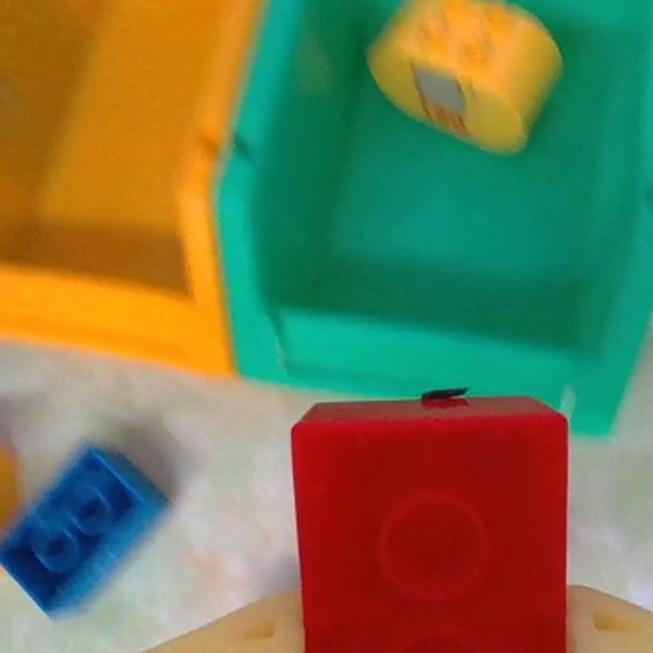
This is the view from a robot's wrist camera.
To grasp the blue brick, the gripper must open about 3.5 cm.
The true length of the blue brick, not its pixel size, is 5.2 cm.
